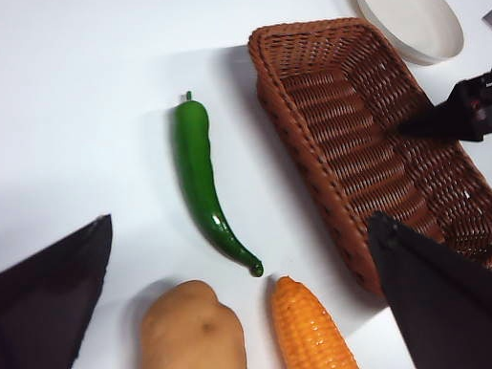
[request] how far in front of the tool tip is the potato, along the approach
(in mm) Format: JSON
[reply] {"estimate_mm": 89}
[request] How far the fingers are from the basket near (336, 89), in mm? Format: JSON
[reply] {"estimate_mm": 381}
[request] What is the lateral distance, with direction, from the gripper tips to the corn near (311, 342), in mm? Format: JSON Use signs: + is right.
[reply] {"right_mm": 49}
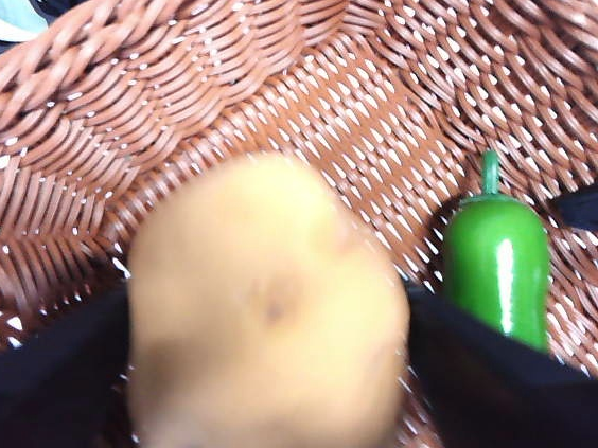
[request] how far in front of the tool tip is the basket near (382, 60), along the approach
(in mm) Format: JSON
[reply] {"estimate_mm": 110}
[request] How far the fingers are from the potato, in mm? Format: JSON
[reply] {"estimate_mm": 39}
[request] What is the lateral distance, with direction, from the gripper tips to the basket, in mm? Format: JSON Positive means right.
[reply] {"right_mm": 52}
